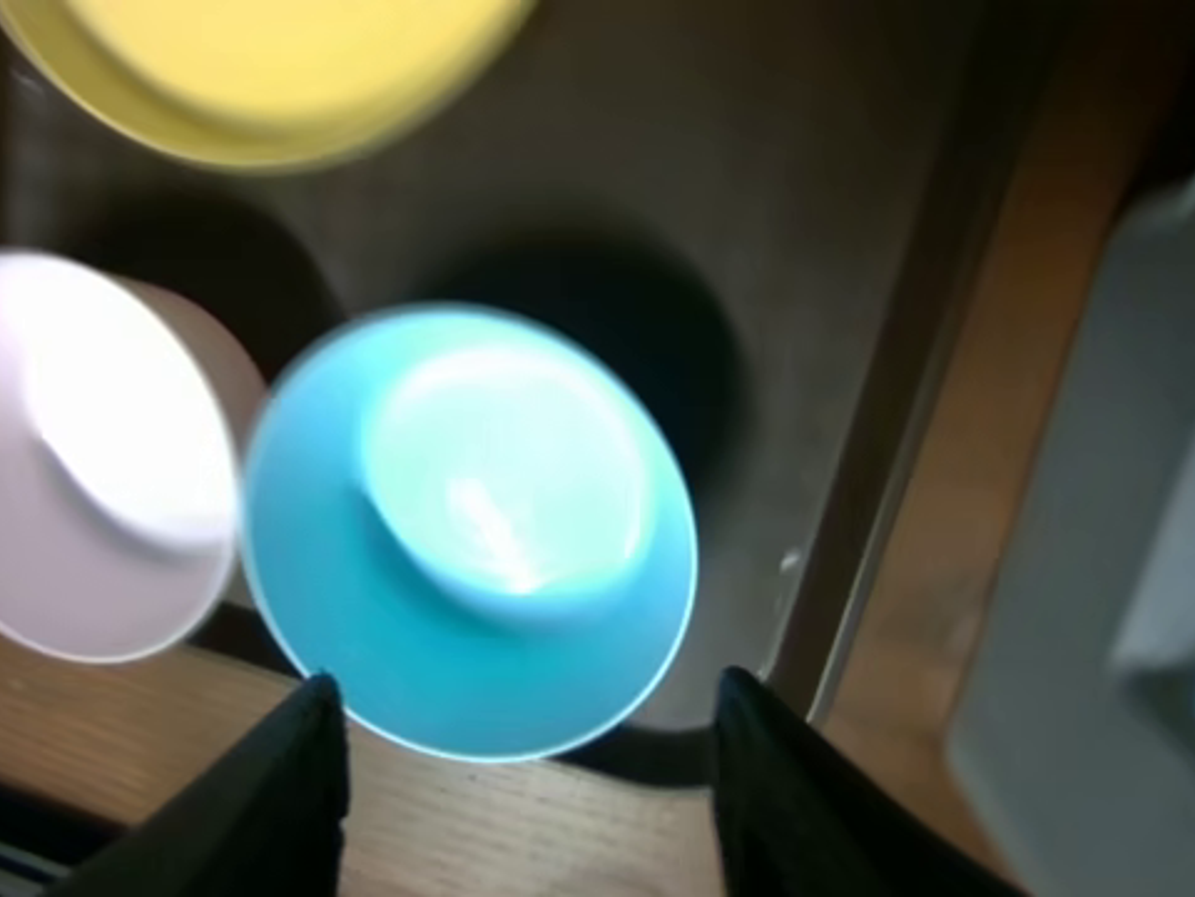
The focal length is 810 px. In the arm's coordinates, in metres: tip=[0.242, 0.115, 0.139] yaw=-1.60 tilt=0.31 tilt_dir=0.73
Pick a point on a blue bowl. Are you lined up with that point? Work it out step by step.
Blue bowl: pixel (466, 686)
Where the gripper would land: (624, 470)
Gap right in the picture ≈ -0.037 m
Gap up in the picture ≈ -0.054 m
Picture right, in the arm's axes = (cos(yaw), sin(yaw)) = (cos(-1.60), sin(-1.60)) = (-0.029, -1.000)
Picture up, in the arm's axes = (-sin(yaw), cos(yaw)) = (1.000, -0.029)
Move = gap right × picture right + gap up × picture up = -0.037 × (-0.029, -1.000) + (-0.054) × (1.000, -0.029) = (-0.053, 0.039) m
New position = tip + move = (0.242, 0.115) + (-0.053, 0.039) = (0.189, 0.154) m
Length of the move = √((-0.053)² + 0.039²) = 0.066 m
Lined up (within 0.02 m)? 0.066 ≥ 0.02, so no
